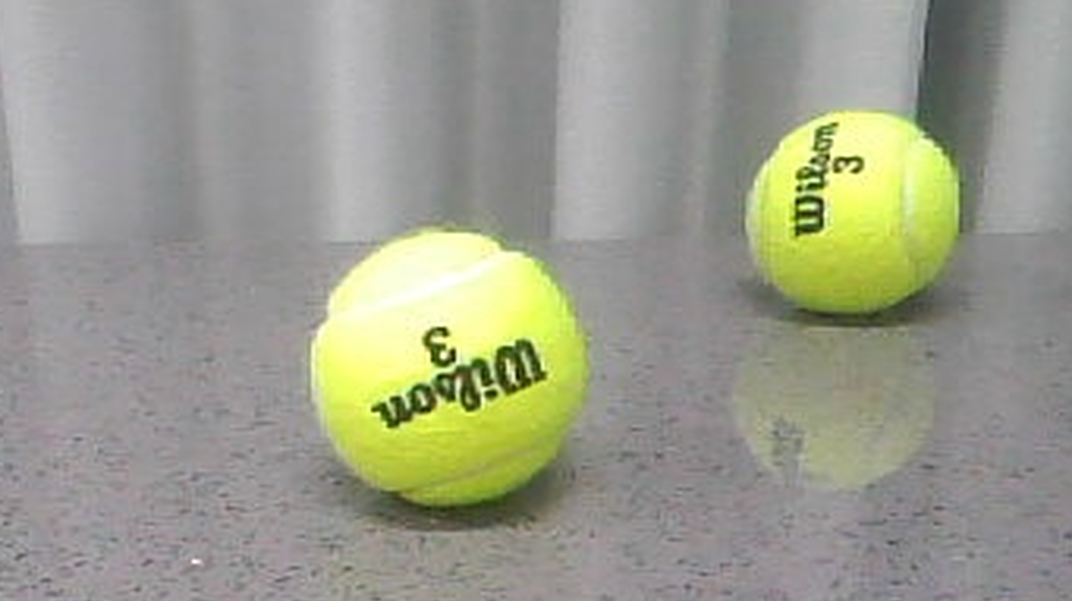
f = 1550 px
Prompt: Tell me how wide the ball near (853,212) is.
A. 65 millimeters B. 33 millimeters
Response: A

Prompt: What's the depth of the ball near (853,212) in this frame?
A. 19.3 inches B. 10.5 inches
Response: A

